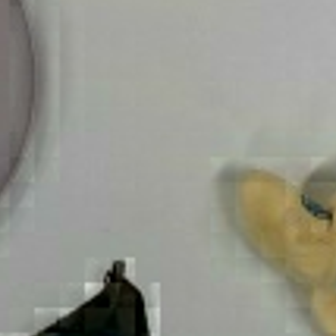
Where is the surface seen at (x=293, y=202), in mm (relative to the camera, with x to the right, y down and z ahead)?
(73, 20, 575)

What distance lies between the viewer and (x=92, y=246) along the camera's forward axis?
57.1cm

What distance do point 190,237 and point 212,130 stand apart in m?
0.07

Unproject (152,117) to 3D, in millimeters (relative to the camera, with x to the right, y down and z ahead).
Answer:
(-9, -30, 573)

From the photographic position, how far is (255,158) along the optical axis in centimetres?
58.1

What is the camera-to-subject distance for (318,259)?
0.57 m

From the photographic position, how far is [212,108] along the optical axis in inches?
22.72

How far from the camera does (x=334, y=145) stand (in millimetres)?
586

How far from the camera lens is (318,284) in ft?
1.90

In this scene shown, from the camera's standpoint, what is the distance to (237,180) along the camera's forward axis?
581 millimetres

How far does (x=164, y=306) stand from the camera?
57.8 cm

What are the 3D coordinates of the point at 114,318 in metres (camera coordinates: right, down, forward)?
(-0.008, 0.022, 0.142)

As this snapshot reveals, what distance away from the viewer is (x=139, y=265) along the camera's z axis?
575mm
